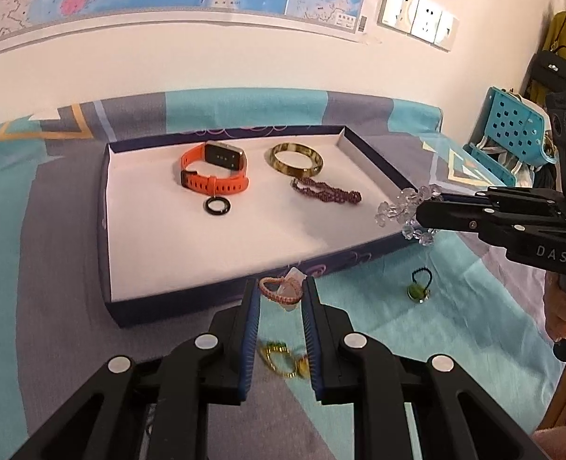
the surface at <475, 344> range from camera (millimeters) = 193
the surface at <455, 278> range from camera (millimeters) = 245
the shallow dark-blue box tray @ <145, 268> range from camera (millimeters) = 190
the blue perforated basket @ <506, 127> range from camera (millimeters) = 666
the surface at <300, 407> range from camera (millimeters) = 147
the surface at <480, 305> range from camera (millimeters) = 225
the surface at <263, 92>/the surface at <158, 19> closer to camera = surface at <158, 19>
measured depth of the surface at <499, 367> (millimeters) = 177
